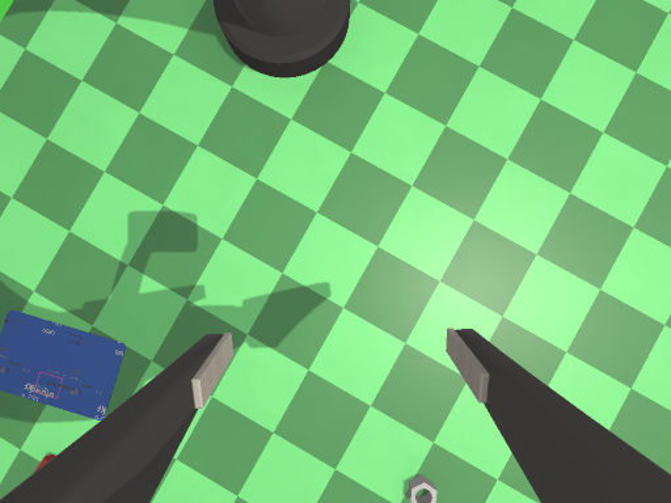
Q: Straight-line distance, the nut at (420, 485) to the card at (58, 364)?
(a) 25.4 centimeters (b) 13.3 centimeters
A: (a)
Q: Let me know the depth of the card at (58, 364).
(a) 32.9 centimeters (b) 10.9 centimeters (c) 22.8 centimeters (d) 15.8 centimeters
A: (c)
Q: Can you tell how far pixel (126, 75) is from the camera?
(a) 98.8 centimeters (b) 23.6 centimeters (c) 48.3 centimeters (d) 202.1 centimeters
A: (b)
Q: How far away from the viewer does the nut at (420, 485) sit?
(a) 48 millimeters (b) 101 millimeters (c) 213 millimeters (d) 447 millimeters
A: (c)
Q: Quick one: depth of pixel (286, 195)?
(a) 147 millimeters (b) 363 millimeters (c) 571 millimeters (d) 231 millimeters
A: (d)
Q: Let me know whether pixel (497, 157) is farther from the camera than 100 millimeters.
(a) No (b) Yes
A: (b)
